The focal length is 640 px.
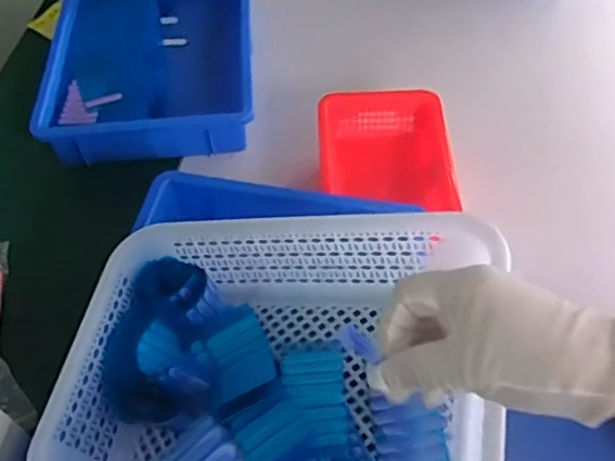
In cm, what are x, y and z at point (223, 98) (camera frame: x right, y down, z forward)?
(-12.8, -20.0, 98.9)

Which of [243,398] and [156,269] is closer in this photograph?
[243,398]

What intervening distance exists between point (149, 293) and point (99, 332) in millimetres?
63

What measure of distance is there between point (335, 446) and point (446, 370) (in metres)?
0.198

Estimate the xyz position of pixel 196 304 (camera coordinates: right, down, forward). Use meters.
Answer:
(-0.100, 0.067, 0.570)

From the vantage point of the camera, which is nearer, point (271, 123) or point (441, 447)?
point (441, 447)

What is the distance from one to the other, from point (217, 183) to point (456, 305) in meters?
0.400

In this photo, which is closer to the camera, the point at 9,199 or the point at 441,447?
the point at 441,447

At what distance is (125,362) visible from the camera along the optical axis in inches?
22.71

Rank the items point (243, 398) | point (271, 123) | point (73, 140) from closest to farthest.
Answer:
point (243, 398) → point (73, 140) → point (271, 123)

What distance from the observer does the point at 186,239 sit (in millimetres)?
604

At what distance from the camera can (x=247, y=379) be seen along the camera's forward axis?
542mm

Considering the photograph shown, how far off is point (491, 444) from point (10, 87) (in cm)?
91.7

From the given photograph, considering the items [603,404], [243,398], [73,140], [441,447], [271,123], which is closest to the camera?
[603,404]

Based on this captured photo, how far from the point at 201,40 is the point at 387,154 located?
0.399 metres

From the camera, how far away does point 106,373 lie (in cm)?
56.1

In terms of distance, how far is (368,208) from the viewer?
657 millimetres

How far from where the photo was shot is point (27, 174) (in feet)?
2.899

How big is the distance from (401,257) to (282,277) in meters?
0.121

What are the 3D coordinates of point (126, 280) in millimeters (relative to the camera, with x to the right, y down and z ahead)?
(-173, 48, 600)

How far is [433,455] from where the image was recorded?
47.8cm

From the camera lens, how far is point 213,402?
0.545m

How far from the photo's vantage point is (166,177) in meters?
0.679
